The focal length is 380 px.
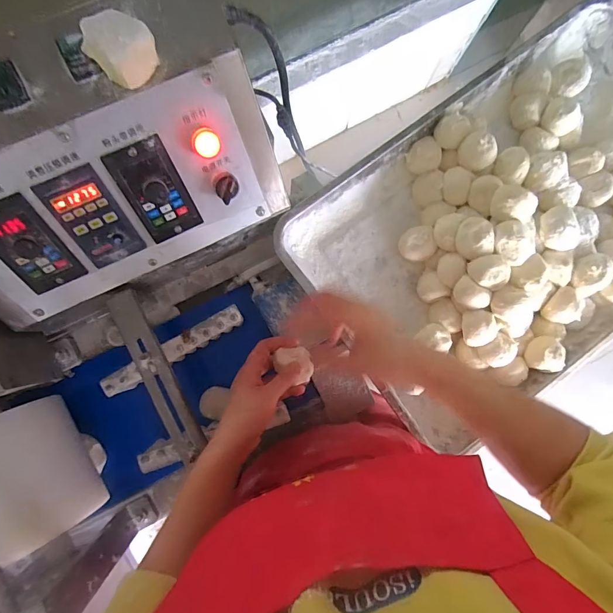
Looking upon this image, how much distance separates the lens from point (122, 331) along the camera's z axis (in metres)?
0.462

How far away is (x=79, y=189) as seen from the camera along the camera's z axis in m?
0.375

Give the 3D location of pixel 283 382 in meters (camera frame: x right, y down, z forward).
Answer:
(-0.025, 0.082, 0.410)

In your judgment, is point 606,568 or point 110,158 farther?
point 110,158

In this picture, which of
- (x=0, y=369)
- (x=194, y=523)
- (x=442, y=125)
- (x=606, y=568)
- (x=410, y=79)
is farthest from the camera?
(x=410, y=79)

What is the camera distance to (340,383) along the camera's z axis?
0.575 meters

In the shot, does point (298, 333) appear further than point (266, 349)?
Yes

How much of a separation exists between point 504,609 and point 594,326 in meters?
0.480

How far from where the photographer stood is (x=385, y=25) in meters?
1.022

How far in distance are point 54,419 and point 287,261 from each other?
1.196ft

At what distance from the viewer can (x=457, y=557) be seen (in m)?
0.211

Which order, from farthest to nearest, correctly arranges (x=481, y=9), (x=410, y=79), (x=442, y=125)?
1. (x=410, y=79)
2. (x=481, y=9)
3. (x=442, y=125)

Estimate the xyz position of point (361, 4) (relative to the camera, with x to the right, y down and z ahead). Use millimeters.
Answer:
(138, -755, 982)

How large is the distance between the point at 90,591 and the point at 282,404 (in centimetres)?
28.5

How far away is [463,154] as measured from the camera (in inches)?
20.31

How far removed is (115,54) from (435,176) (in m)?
0.392

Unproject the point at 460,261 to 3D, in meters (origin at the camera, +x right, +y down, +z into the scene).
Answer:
(0.201, -0.057, 0.499)

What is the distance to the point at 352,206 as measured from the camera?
543 millimetres

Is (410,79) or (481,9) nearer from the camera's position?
(481,9)

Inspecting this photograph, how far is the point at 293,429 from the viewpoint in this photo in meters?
0.571

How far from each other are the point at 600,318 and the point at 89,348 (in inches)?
28.55

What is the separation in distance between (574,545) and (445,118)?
486mm

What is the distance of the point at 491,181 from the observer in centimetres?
50.0
